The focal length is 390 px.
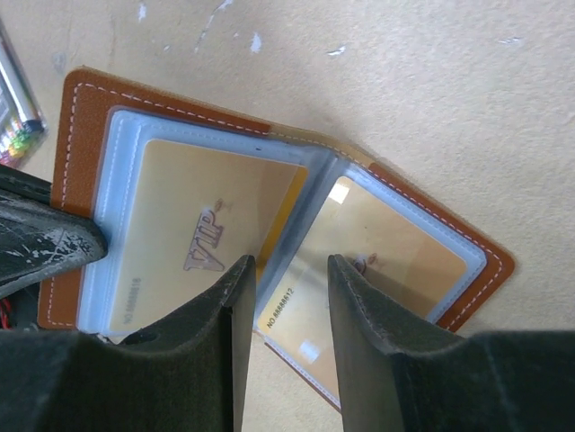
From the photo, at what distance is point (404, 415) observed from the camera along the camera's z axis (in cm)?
5.6

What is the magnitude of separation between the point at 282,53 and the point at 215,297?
0.324ft

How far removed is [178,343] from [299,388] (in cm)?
14.0

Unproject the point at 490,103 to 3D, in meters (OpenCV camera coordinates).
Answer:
(0.061, -0.033, 0.115)

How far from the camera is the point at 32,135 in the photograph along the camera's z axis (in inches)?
10.57

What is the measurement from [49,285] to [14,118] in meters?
0.183

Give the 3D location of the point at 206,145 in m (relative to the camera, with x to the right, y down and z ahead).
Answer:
(-0.024, -0.021, 0.115)

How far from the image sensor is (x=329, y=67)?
0.141 meters

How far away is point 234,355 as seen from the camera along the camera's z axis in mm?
92

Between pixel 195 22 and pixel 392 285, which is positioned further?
pixel 195 22

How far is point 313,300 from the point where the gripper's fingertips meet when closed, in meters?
0.020

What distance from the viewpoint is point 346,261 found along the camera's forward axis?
13.3cm

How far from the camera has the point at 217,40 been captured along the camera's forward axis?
0.166m

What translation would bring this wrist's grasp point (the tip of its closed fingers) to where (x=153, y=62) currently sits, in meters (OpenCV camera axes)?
(-0.067, -0.092, 0.042)

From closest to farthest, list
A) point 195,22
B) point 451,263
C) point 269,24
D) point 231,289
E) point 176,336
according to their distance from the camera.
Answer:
point 176,336 < point 231,289 < point 451,263 < point 269,24 < point 195,22

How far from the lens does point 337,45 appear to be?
0.451 feet

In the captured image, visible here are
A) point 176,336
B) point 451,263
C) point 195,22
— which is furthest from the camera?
point 195,22

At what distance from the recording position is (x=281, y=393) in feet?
0.656

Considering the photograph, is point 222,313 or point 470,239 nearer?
point 222,313

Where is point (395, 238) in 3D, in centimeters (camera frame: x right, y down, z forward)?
(3.7, 0.8, 13.2)

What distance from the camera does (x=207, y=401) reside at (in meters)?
0.067

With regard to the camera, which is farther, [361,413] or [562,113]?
[562,113]

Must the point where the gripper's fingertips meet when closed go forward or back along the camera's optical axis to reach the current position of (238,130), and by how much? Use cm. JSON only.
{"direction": "back", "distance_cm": 3.3}

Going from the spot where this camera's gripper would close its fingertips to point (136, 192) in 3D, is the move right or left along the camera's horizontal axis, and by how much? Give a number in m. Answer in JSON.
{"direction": "left", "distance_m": 0.047}

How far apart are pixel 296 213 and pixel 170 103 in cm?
5.8

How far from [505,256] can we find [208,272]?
101 mm
